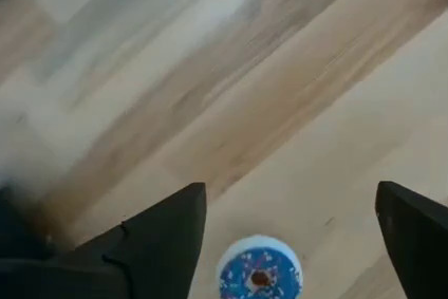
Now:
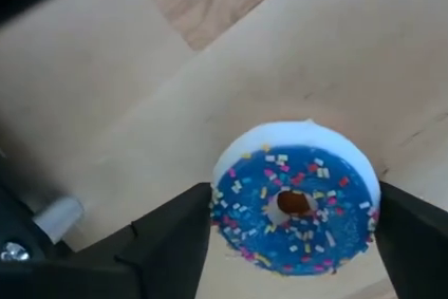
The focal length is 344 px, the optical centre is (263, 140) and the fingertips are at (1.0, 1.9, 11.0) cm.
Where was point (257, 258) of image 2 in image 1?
out of view
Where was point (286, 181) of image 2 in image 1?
[254, 266]
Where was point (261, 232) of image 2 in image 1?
[246, 296]
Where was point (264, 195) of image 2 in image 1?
[244, 276]
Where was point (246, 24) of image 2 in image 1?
[231, 193]
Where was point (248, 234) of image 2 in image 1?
out of view
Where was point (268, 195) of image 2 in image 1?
[246, 275]
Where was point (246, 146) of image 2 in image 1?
[234, 257]
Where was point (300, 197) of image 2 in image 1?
[263, 274]
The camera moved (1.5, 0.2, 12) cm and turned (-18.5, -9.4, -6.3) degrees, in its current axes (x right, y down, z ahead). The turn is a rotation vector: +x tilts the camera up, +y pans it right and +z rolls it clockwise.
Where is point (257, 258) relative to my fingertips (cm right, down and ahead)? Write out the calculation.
In image 1: out of view, so can't triangulate
Estimated depth ≈ 10.5 cm
Right of the camera = (x - centre x) · depth / focal length = (257 - 263) · 10.5 / 344 = -0.2 cm
Down from the camera = (y - centre y) · depth / focal length = (258 - 140) · 10.5 / 344 = 3.6 cm
From the fingertips = (right, down, depth) - fingertips = (-0.2, 3.6, 10.5) - (1.0, 1.9, 11.0) = (-1.2, 1.7, -0.5) cm
Between the fingers? maybe
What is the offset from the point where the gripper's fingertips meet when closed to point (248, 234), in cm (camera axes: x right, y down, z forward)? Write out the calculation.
In image 1: out of view, so can't triangulate
Estimated depth ≈ 10.2 cm
Right of the camera = (x - centre x) · depth / focal length = (248 - 263) · 10.2 / 344 = -0.4 cm
Down from the camera = (y - centre y) · depth / focal length = (234 - 140) · 10.2 / 344 = 2.8 cm
From the fingertips = (right, down, depth) - fingertips = (-0.4, 2.8, 10.2) - (1.0, 1.9, 11.0) = (-1.4, 0.9, -0.8) cm
Between the fingers? yes
